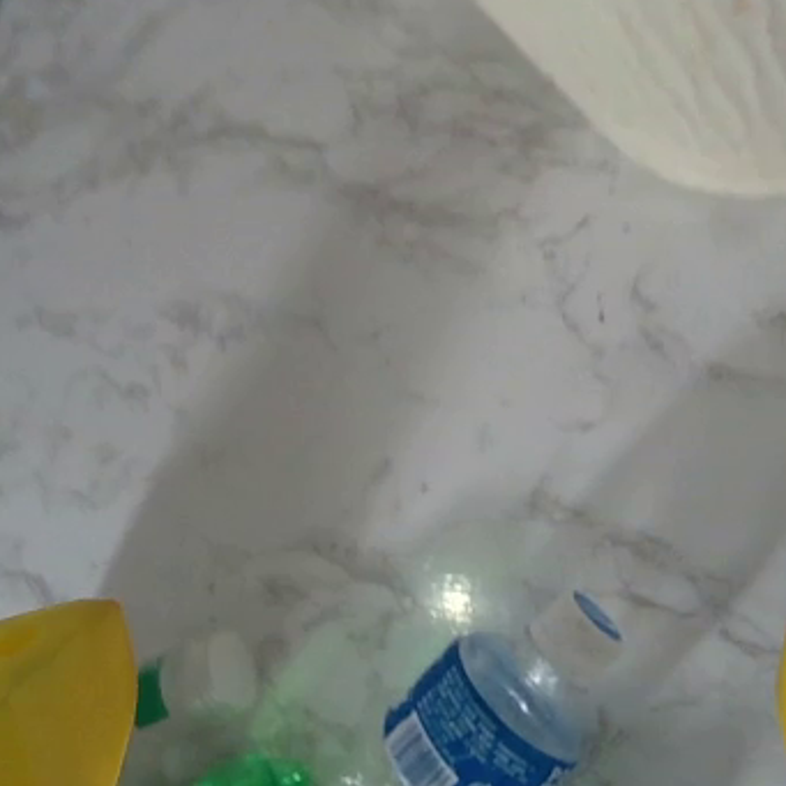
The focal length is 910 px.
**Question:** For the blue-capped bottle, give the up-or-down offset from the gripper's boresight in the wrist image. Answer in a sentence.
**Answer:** In the eye-in-hand camera, the up/down gap between the gripper's aim and the blue-capped bottle is 19.7 cm down.

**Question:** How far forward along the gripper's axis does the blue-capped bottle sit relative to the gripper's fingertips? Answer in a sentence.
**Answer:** The fingertips would come level with the blue-capped bottle after a forward move of 15.5 cm.

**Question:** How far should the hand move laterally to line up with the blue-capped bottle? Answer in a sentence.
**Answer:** Relative to the jaws, the side-to-side position of the blue-capped bottle is 1.0 cm to the right.

